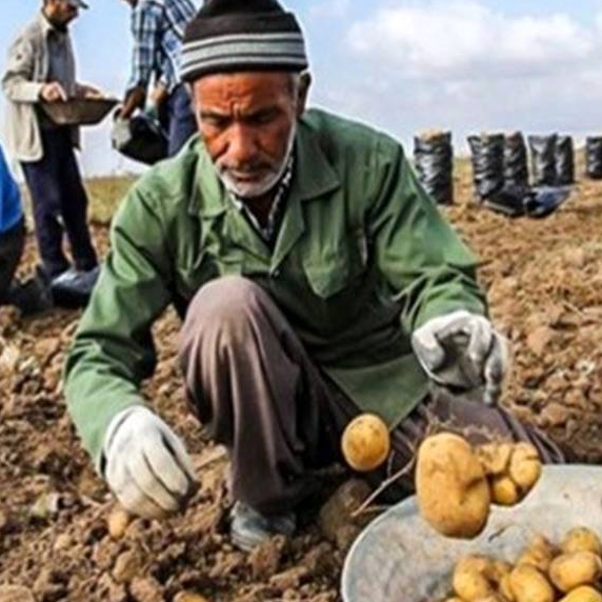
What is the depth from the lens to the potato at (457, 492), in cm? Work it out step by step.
Edges: (452, 433), (452, 538)
Actual size parallel to the image plane ~ 16.8 cm
Size in pixels = 538 - 433 = 105 px
Focal length ~ 1140 px
Distance = focal length * actual size / size in pixels = 1140 * 16.8 / 105 = 182.4 cm
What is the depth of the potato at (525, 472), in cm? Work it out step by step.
Edges: (522, 442), (522, 495)
Actual size parallel to the image plane ~ 8.7 cm
Size in pixels = 495 - 442 = 53 px
Distance = focal length * actual size / size in pixels = 1140 * 8.7 / 53 = 187.1 cm
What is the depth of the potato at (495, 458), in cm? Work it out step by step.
Edges: (477, 450), (513, 450)
Actual size parallel to the image plane ~ 6.0 cm
Size in pixels = 513 - 477 = 36 px
Distance = focal length * actual size / size in pixels = 1140 * 6.0 / 36 = 190.0 cm
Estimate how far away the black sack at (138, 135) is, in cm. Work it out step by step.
Edges: (111, 141), (167, 141)
Actual size parallel to the image plane ~ 28.5 cm
Size in pixels = 167 - 111 = 56 px
Distance = focal length * actual size / size in pixels = 1140 * 28.5 / 56 = 580.2 cm
